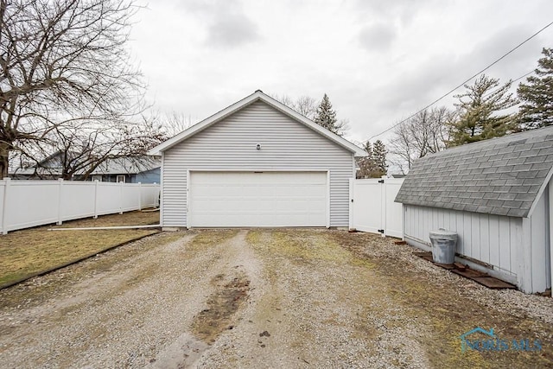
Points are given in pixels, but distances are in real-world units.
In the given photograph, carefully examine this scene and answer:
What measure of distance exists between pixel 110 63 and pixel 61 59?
4.30ft

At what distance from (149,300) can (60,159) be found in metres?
15.5

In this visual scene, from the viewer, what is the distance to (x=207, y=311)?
3.08 meters

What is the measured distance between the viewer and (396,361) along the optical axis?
7.13 ft

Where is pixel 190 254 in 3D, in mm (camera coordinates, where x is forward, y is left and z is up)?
(5762, 2040, -1661)

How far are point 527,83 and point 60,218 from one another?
28.7 metres

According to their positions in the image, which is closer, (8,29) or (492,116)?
(8,29)

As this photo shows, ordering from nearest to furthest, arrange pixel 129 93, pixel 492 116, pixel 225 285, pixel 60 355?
pixel 60 355
pixel 225 285
pixel 129 93
pixel 492 116

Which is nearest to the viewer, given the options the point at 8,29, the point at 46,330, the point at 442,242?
the point at 46,330

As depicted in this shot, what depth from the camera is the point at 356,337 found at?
8.35 feet

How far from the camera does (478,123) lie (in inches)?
735

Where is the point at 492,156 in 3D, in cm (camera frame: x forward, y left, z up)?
(466, -414, 53)

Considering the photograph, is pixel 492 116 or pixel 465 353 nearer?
pixel 465 353

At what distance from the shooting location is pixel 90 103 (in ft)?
28.5

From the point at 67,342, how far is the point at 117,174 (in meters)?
24.1

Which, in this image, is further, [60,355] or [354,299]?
[354,299]

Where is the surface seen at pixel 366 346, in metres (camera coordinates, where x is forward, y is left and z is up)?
(2.40, -0.89, -1.60)

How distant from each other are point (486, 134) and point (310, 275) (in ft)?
68.1

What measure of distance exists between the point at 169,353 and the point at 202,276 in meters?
2.09

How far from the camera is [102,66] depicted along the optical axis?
8.24 m

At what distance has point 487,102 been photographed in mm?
18594

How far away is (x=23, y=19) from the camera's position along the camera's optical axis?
6.83m

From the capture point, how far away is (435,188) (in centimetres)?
577
